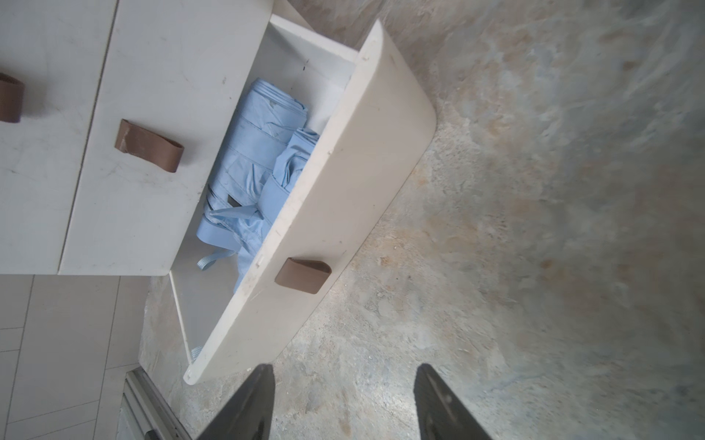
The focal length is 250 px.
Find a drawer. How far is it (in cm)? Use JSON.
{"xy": [370, 109], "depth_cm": 12.7}
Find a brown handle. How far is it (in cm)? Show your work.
Pixel: (138, 142)
Edge pixels: (142, 158), (154, 133)
Span in the image = √((154 − 142)² + (158 − 133)²) = 28 px
Real span ≈ 2.0 cm
Depth = focal length × real span / span in the image = 250 × 2.0 / 28 = 17.9 cm
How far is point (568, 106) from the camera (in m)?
0.128
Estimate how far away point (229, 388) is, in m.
0.301
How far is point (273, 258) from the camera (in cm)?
15.3
